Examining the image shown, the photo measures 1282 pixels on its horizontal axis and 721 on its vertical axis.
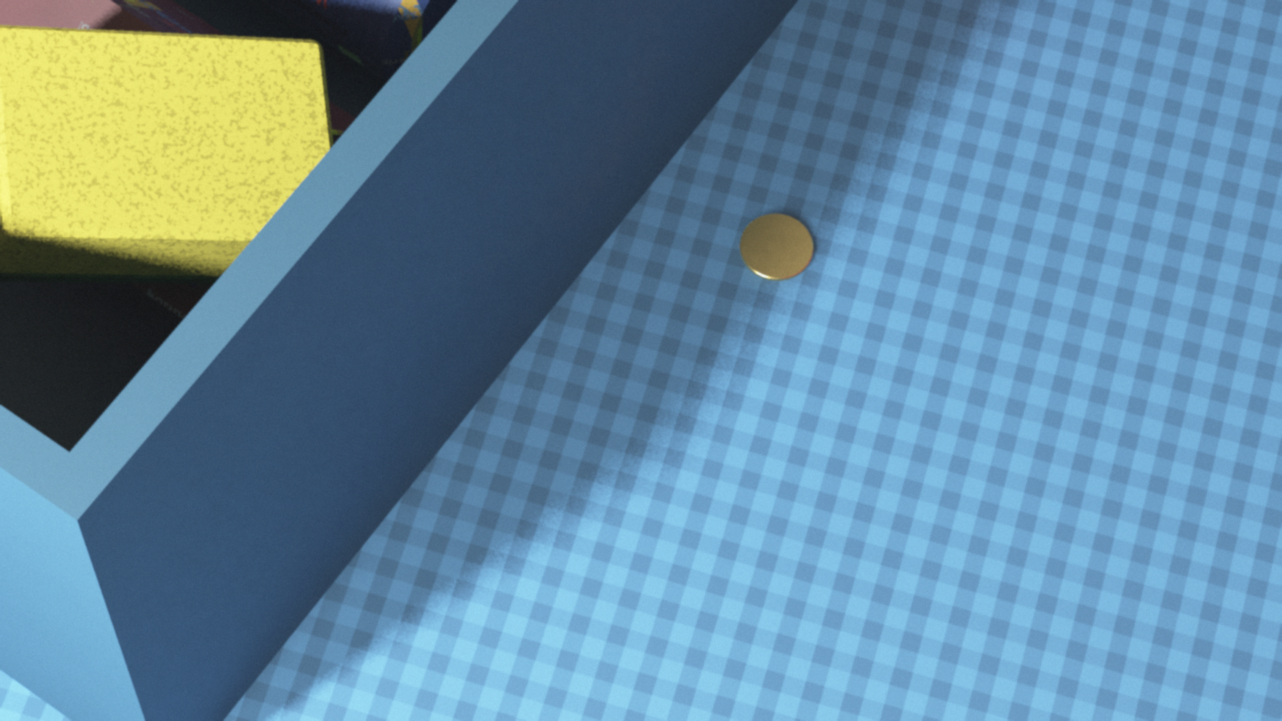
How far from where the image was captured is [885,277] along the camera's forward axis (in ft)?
3.327

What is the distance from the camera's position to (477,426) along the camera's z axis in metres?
0.985

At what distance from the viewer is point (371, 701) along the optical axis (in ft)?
3.095

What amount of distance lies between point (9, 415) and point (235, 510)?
0.343ft

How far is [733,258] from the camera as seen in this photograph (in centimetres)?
101.5

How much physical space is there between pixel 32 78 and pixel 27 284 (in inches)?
5.80

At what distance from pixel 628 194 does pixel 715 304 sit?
1.84 inches

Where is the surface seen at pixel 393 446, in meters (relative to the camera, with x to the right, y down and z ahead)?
(-0.076, 0.026, 0.931)

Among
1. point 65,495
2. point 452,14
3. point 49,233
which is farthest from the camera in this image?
point 49,233

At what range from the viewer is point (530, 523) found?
0.971 meters

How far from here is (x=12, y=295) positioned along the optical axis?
99.5 cm

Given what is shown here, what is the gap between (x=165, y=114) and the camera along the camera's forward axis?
876 millimetres

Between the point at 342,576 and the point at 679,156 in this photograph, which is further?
the point at 679,156

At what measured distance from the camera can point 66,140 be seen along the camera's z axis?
86.1 centimetres

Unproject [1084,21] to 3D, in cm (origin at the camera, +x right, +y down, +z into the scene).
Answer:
(15.6, -11.9, 106.0)

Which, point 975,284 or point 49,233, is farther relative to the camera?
point 975,284

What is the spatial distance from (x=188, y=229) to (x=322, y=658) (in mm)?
158
